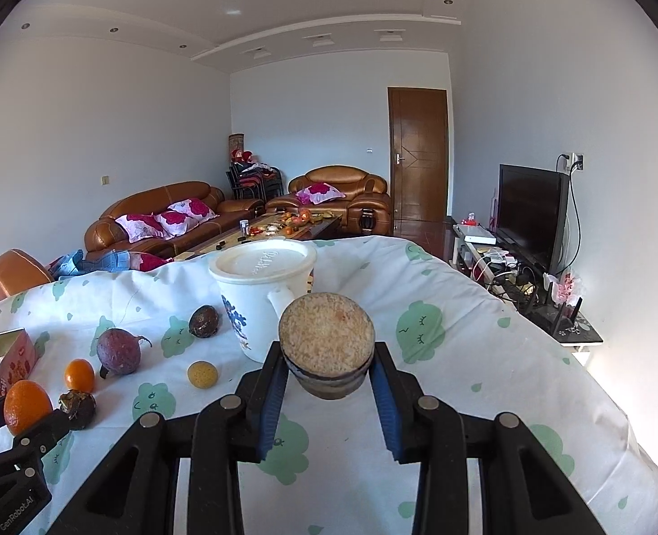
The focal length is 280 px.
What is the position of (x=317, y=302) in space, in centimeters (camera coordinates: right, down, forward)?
(-0.4, 1.4, 10.8)

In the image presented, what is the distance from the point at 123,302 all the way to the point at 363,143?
13.505 feet

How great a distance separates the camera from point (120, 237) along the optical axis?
197.9cm

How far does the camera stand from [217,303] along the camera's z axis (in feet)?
1.050

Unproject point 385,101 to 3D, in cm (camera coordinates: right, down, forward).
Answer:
(84.2, -248.8, 356.1)

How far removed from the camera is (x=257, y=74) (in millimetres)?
3736

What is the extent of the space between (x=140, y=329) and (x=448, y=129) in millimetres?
4373

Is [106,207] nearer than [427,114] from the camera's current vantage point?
Yes

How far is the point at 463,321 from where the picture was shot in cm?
21.1

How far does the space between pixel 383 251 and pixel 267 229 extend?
1738 millimetres

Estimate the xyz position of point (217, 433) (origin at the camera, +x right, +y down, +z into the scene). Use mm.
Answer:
(-30, 44, 59)

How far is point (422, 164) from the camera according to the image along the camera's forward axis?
12.539 ft

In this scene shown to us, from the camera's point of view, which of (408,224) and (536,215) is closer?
(536,215)

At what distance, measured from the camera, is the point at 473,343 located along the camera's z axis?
7.40 inches

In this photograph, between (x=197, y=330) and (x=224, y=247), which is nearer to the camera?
(x=197, y=330)

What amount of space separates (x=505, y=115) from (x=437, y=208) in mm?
2387

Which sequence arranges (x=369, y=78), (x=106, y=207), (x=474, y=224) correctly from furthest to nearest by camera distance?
(x=369, y=78) → (x=106, y=207) → (x=474, y=224)

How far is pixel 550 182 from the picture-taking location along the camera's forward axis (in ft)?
2.883

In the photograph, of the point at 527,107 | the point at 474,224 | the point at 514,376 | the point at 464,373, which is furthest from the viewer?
the point at 474,224

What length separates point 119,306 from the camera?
294 mm

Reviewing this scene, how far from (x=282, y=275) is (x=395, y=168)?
414.7 cm

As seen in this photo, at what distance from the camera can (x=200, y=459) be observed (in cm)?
4.9

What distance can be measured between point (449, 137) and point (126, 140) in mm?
4302
